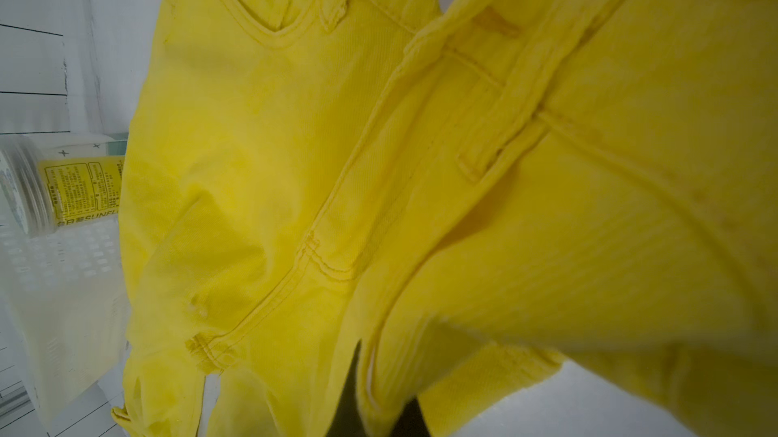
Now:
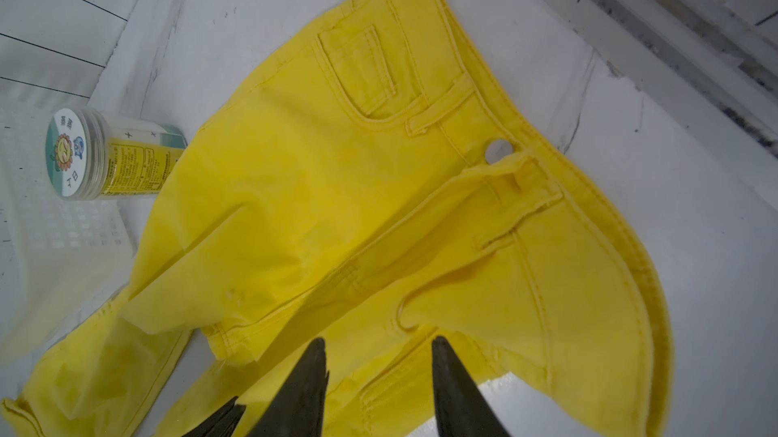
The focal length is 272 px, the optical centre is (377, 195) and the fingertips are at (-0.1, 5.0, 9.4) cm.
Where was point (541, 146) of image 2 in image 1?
out of view
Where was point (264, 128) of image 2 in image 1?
[182, 98]
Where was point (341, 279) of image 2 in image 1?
[307, 263]
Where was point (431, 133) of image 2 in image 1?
[354, 9]
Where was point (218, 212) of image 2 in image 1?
[177, 212]
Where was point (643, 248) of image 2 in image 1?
out of view
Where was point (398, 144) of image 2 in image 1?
[317, 50]
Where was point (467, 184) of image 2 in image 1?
[420, 71]
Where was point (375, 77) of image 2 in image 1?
out of view
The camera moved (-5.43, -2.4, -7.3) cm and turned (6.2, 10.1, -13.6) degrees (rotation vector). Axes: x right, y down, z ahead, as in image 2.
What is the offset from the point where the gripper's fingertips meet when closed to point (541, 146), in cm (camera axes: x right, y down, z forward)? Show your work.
Match in image 1: out of view, so can't triangulate
Depth ≈ 17.2 cm
Right of the camera ≈ 10.4 cm
Down from the camera ≈ -2.9 cm
From the fingertips = (right, down, depth) − fingertips = (10.4, -2.9, 17.2) − (-0.1, 5.0, 9.4) = (10.5, -7.9, 7.8) cm
Would closing now pinch that exact spot? no
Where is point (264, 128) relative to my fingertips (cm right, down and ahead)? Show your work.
Match in image 1: (182, 98)
Lens distortion: small
With the camera's turn undone = (182, 98) rotated by (-6.2, -10.1, 13.6) degrees = (140, 65)
Disparity in x = 140 − 264 = -124 px
Pixels from centre = 140 − 377 = -237 px
Depth = (focal length × move right − pixels from centre × move ahead) / disparity = (272 × (-5.43) − (-237) × (-7.3)) / (-124) = (-1476.96 − 1730.1) / (-124) = -3207.06 / (-124) = 25.9 cm
Right of the camera ≈ -10.7 cm
Down from the camera ≈ -6.0 cm
From the fingertips = (right, down, depth) − fingertips = (-10.7, -6.0, 25.9) − (-0.1, 5.0, 9.4) = (-10.6, -11.0, 16.5) cm
Would closing now pinch that exact spot? no
